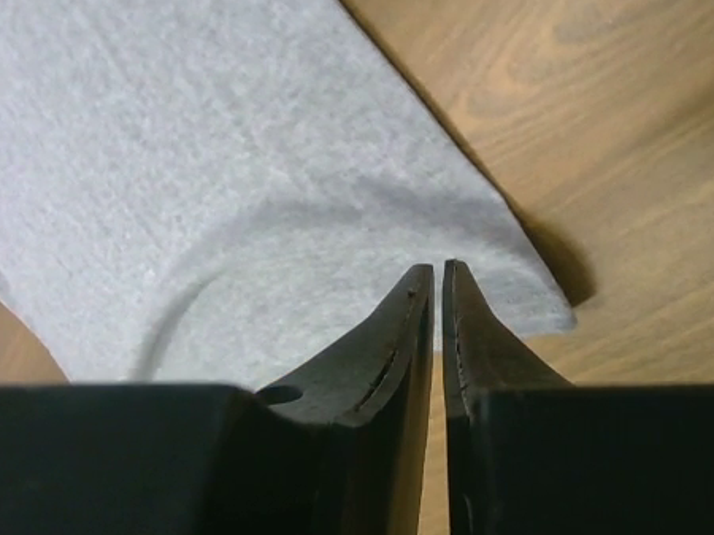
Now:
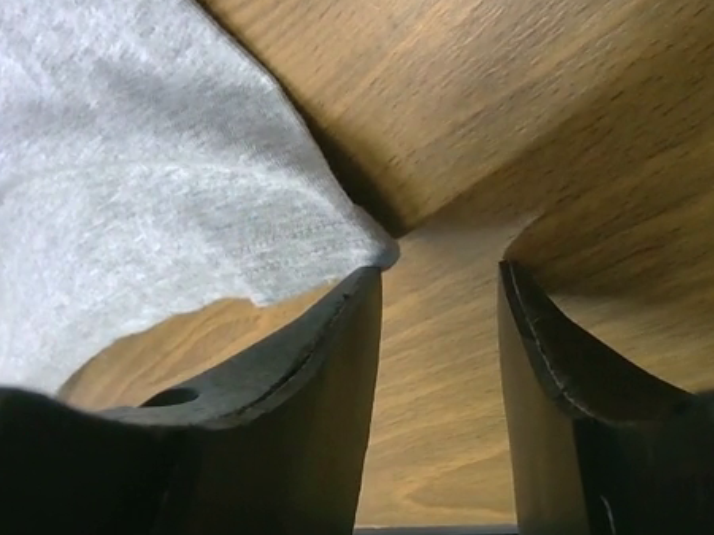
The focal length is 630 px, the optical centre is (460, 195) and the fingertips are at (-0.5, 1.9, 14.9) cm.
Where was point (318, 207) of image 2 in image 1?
[529, 281]
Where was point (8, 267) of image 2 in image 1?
[194, 333]
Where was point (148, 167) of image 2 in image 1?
[376, 252]
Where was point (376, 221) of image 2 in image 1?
[564, 294]
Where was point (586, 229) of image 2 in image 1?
out of view
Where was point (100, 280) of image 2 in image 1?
[304, 340]
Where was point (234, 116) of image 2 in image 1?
[472, 218]
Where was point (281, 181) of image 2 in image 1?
[504, 263]
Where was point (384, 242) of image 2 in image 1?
[569, 309]
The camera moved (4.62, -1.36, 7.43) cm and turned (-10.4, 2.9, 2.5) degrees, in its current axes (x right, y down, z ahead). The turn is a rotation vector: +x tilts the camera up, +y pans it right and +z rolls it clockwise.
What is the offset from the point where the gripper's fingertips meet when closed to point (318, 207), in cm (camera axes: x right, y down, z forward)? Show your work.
Same point in image 1: (529, 281)
Lens distortion: small
Without the rotation = (529, 281) rotated by (10.4, -2.9, -2.5) degrees = (498, 164)
Disparity in x = 498 − 318 = 180 px
Pixels from centre = 498 − 460 = 38 px
Depth = (focal length × move right − pixels from centre × move ahead) / disparity = (630 × 4.62 − 38 × 7.43) / 180 = (2910.6 − 282.34) / 180 = 2628.26 / 180 = 14.6 cm
Right of the camera = (x − centre x) × depth / focal length = (318 − 460) × 14.6 / 630 = -3.3 cm
Down from the camera = (y − centre y) × depth / focal length = (207 − 195) × 14.6 / 630 = 0.3 cm
Offset = (right, down, depth) − fingertips = (-3.3, 0.3, 14.6) − (-0.5, 1.9, 14.9) = (-2.8, -1.6, -0.3) cm
Would closing now pinch that exact spot? maybe
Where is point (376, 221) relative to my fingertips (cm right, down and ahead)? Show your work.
Same point in image 1: (564, 294)
Lens distortion: small
Without the rotation = (564, 294) rotated by (10.4, -2.9, -2.5) degrees = (532, 175)
Disparity in x = 532 − 376 = 156 px
Pixels from centre = 532 − 460 = 72 px
Depth = (focal length × move right − pixels from centre × move ahead) / disparity = (630 × 4.62 − 72 × 7.43) / 156 = (2910.6 − 534.96) / 156 = 2375.64 / 156 = 15.2 cm
Right of the camera = (x − centre x) × depth / focal length = (376 − 460) × 15.2 / 630 = -2.0 cm
Down from the camera = (y − centre y) × depth / focal length = (221 − 195) × 15.2 / 630 = 0.6 cm
Offset = (right, down, depth) − fingertips = (-2.0, 0.6, 15.2) − (-0.5, 1.9, 14.9) = (-1.5, -1.3, 0.3) cm
Would closing now pinch that exact spot? maybe
